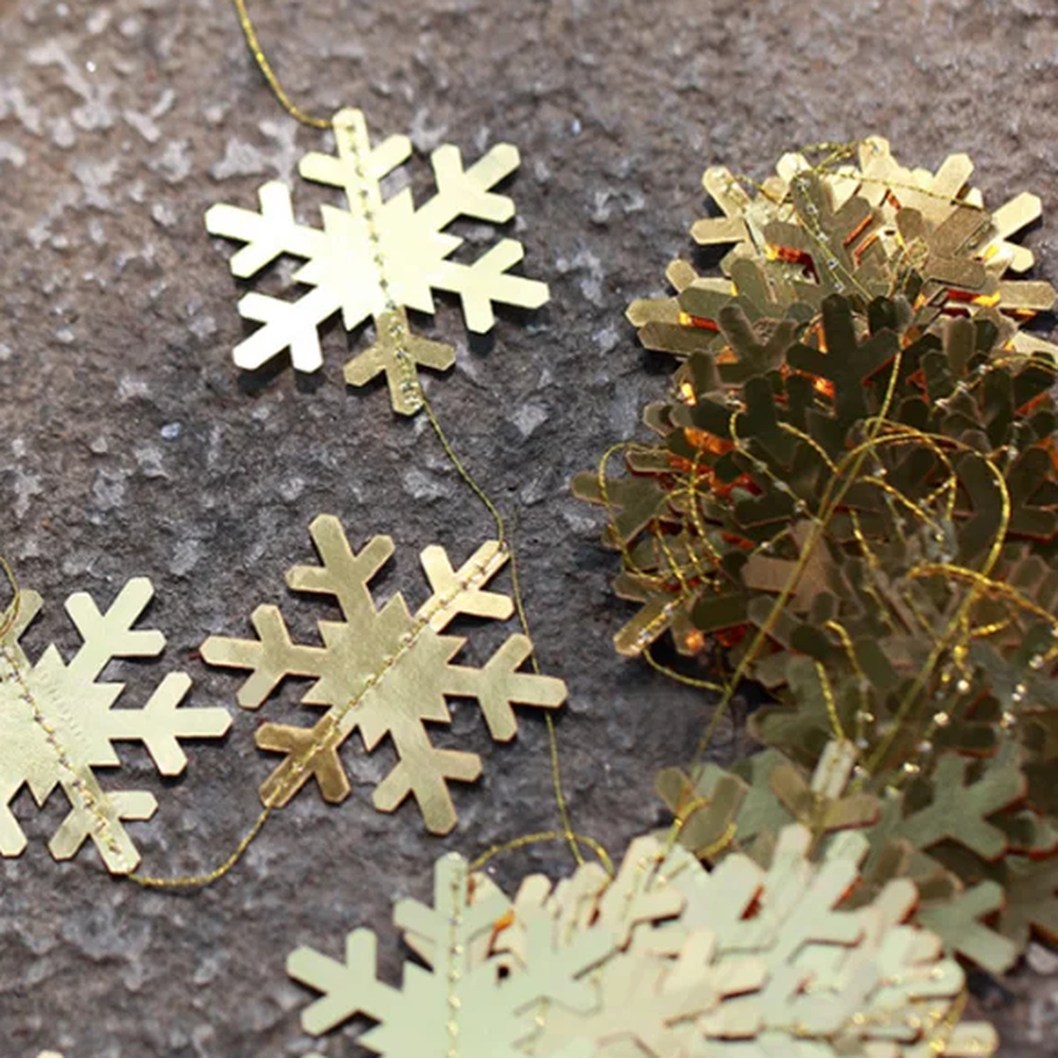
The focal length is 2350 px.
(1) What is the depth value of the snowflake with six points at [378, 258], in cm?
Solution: 34.3
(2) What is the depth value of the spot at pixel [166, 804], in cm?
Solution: 31.5
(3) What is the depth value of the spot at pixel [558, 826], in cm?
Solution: 30.8
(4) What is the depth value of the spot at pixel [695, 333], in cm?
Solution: 32.6
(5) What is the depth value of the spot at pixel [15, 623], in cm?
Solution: 32.5
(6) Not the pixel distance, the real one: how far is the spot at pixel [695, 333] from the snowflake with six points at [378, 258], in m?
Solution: 0.049
